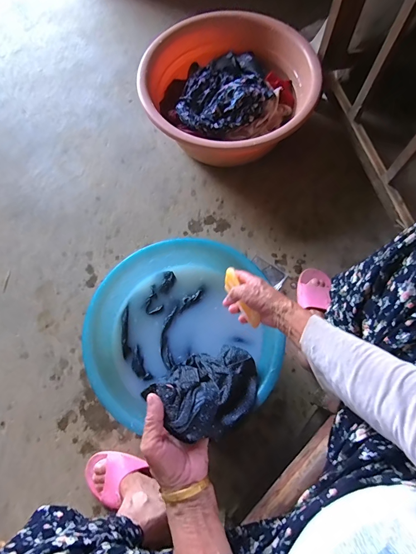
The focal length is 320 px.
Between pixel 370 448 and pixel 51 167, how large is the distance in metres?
0.985

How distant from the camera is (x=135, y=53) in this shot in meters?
1.093

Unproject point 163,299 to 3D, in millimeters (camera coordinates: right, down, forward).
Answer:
(-100, 50, 712)

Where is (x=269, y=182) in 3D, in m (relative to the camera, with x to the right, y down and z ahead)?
(0.166, -0.255, 0.852)

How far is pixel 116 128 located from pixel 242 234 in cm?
50.8

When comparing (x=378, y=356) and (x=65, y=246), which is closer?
(x=378, y=356)

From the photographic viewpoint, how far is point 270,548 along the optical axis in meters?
0.362

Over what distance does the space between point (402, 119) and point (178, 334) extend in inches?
35.46

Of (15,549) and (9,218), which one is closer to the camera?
(15,549)

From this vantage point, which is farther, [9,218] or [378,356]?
[9,218]

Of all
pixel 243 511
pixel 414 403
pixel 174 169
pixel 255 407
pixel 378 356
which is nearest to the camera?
pixel 414 403

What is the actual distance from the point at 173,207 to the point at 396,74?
74.2 cm

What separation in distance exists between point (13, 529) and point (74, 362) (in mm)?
329

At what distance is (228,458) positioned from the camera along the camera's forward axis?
2.157ft

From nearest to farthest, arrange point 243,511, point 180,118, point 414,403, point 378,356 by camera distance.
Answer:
point 414,403, point 378,356, point 243,511, point 180,118

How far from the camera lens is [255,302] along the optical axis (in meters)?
0.480

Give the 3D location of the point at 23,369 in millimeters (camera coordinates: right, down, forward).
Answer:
(-424, 213, 723)

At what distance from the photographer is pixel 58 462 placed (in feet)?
2.181

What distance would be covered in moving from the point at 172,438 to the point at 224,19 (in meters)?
1.022

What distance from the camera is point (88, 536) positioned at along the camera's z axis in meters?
0.372

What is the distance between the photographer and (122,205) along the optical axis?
865mm

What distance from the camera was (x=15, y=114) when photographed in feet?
3.252

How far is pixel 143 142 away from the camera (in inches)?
36.38
